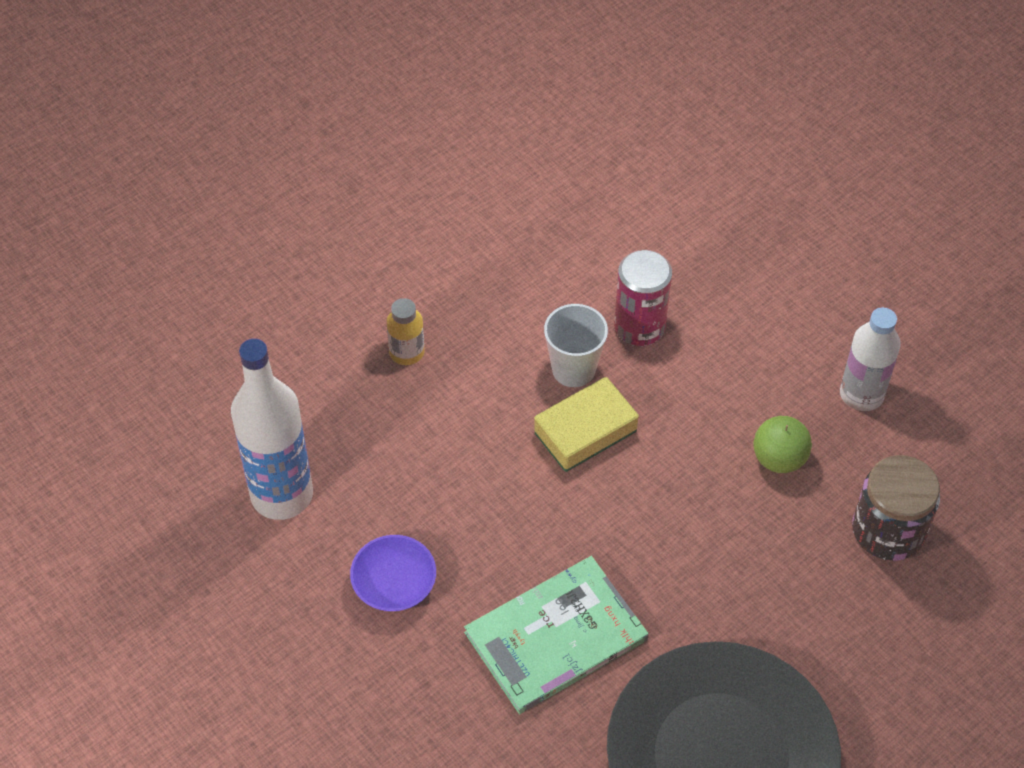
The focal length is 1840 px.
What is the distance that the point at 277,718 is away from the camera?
2060mm

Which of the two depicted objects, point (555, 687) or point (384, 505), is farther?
point (384, 505)

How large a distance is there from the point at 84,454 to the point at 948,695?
1.065 meters

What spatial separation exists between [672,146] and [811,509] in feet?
1.940

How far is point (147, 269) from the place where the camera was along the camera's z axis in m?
2.411

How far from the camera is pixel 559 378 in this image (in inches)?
90.64

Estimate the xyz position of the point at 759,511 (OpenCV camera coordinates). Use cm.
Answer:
(29.7, 15.3, 221.0)

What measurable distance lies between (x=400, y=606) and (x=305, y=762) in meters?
0.211

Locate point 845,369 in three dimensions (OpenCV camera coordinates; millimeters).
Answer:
(411, -18, 2270)

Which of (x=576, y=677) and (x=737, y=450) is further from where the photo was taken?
(x=737, y=450)

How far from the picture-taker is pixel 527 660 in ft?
6.835

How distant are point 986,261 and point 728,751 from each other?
2.584ft

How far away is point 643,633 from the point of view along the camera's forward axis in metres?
2.102

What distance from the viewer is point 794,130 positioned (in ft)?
8.360

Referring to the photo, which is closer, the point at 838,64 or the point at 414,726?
the point at 414,726

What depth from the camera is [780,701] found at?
2.062 meters

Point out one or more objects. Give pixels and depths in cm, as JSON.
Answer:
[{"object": "bottle", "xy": [270, 438], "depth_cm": 205.2}, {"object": "cup", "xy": [575, 343], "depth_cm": 232.3}]

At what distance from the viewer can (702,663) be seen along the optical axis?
208.1 centimetres
